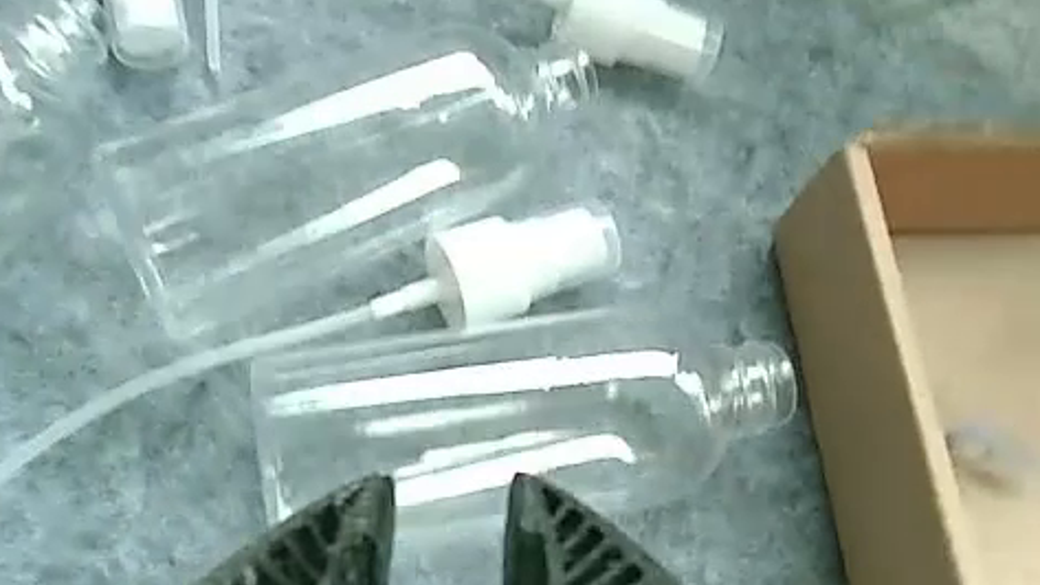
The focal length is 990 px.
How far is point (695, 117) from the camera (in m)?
0.264
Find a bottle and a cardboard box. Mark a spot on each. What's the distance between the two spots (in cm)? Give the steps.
Bottle: at (585, 399), depth ~ 22.8 cm
Cardboard box: at (961, 265), depth ~ 25.9 cm
Difference in the image plane ~ 10.6 cm
Depth difference = 25.9 - 22.8 = 3.1 cm
Total distance = sqrt(difference in the image plane**2 + depth difference**2) = sqrt(10.6**2 + 3.1**2) = 11.0 cm
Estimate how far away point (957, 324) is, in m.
0.252
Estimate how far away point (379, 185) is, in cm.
24.0
